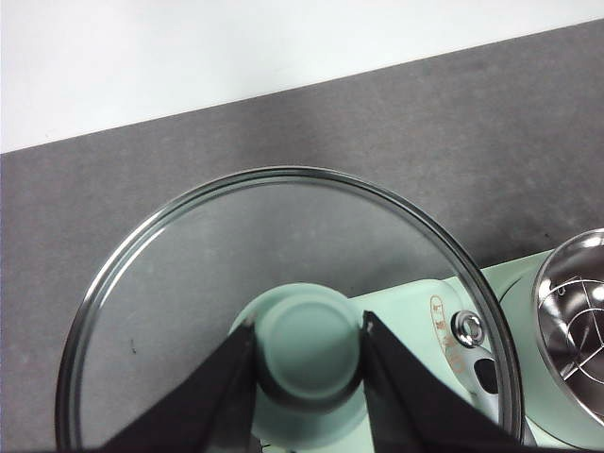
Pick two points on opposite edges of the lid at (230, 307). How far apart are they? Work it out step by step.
Real span: about 14.9 cm
Edges: (80, 308), (497, 306)
Span in the image = sqrt((497 - 80)^2 + (308 - 306)^2) = 417 px
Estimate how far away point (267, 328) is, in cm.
10.8
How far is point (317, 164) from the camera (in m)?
0.520
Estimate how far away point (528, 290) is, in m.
0.329
